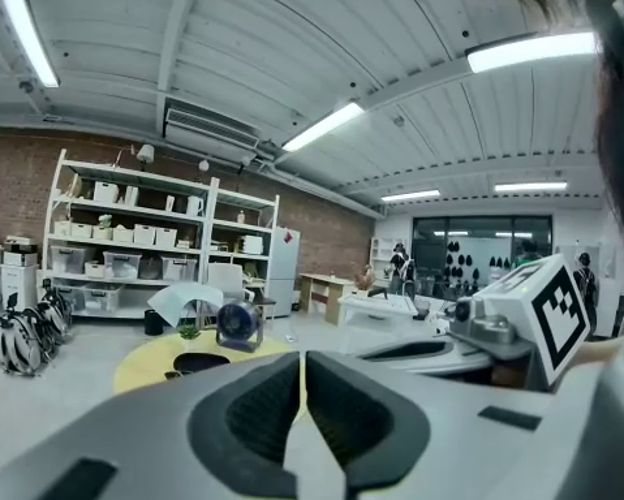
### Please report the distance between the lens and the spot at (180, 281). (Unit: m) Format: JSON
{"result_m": 2.100}

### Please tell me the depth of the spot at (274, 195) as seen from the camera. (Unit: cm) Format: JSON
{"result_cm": 363.3}

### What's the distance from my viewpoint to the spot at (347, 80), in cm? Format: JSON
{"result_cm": 161.3}

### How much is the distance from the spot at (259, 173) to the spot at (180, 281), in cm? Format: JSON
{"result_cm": 219.3}

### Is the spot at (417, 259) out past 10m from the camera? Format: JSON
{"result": false}

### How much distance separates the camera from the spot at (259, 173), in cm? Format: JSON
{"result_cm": 324.8}

